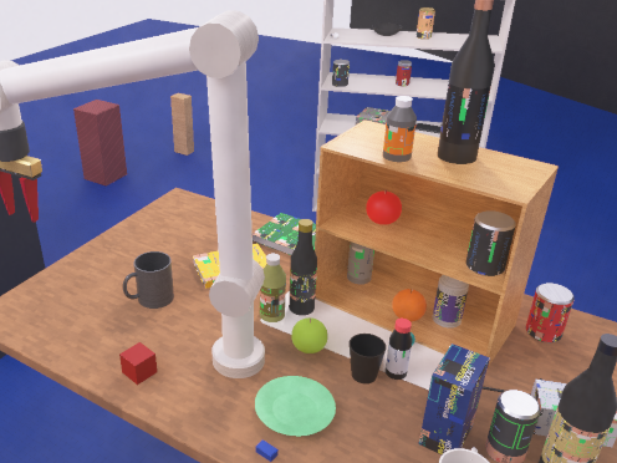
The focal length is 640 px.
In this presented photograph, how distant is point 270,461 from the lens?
1.114m

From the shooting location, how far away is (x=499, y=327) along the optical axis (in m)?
1.322

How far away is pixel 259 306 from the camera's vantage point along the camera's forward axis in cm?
149.5

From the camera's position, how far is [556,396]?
1.209 meters

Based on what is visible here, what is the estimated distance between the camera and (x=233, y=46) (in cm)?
94.7

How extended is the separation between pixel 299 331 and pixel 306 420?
19.7 cm

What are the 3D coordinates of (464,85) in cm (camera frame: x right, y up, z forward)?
(28.2, 26.7, 120.8)

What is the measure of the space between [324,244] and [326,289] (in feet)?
0.433

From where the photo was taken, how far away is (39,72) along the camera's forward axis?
1.067 meters

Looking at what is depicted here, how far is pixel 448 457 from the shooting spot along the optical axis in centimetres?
104.5

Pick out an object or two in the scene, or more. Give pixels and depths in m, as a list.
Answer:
- cup (366, 365): 1.263 m
- bottle (399, 131): 1.250 m
- box (453, 400): 1.090 m

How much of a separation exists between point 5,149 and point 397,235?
82.7cm

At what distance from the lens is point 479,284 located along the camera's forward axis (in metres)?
1.271

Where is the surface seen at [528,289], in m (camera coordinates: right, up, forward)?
(0.902, -0.241, 2.771)

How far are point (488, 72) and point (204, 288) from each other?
0.797 meters
